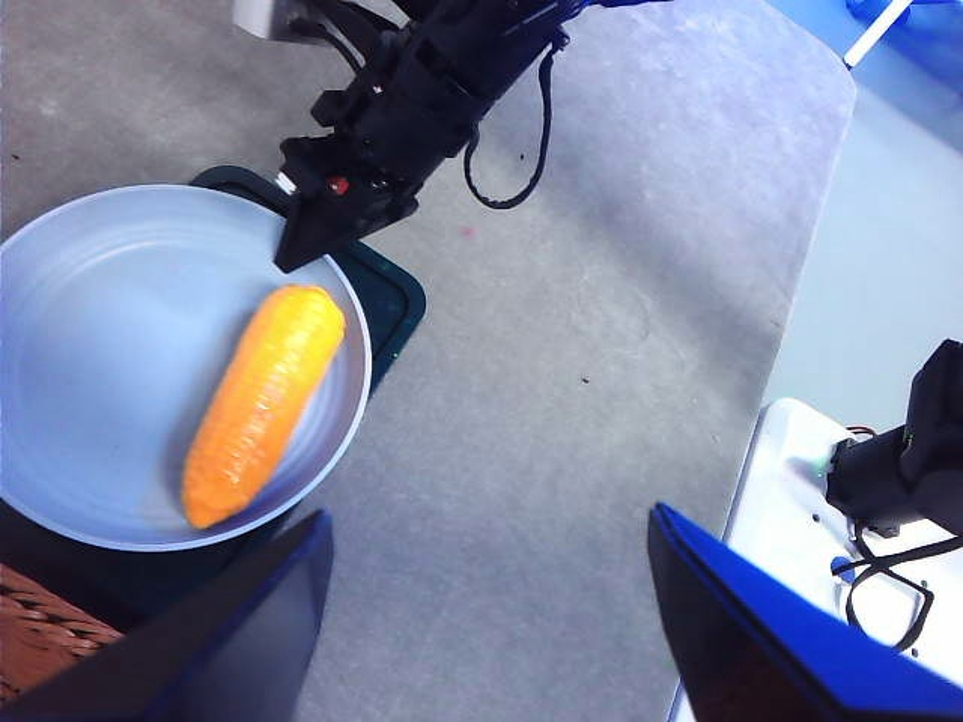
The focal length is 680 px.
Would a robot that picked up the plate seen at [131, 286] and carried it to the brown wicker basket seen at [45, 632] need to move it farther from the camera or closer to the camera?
closer
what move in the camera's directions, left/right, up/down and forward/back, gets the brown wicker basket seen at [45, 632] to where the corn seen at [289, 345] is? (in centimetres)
right: 6.8 cm / up: 11.6 cm / forward: 9.6 cm
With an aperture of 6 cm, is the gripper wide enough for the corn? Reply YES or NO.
YES
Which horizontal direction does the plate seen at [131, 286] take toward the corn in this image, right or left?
right
